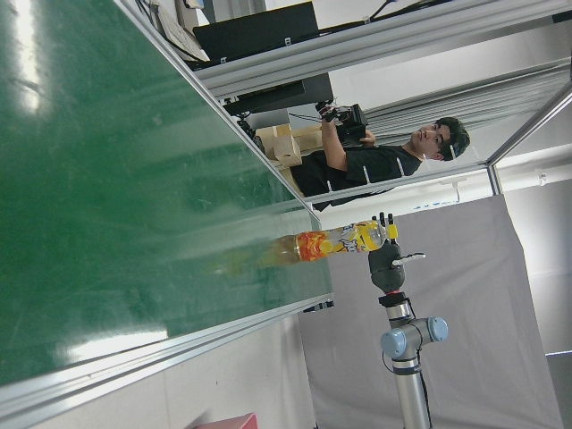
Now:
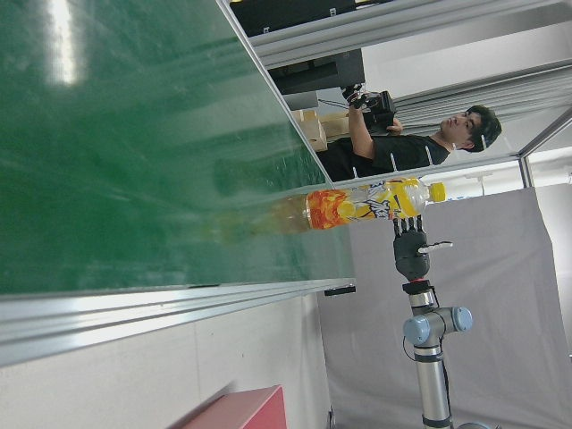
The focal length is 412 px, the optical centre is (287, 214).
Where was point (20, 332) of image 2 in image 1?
out of view
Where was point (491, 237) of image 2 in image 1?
[464, 245]
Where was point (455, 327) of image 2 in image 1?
[431, 338]
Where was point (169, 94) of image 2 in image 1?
[96, 159]
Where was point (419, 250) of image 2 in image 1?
[393, 263]
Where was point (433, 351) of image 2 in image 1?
[411, 363]
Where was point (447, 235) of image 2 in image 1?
[422, 244]
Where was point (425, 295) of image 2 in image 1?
[402, 307]
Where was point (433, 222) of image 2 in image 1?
[407, 232]
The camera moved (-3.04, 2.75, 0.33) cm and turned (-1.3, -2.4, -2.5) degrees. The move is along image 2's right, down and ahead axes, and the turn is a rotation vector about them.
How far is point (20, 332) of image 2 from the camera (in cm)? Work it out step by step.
Match in image 1: out of view, so can't triangulate
Depth: about 12.8 cm
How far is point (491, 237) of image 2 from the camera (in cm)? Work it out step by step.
Match in image 1: (464, 245)
Lens distortion: small
Corrected for the turn = (464, 245) rotated by (1.3, 2.4, 2.5) degrees = (483, 244)
Shift in x = 483 - 491 = -8 px, too small to triangulate
Depth: about 163.4 cm
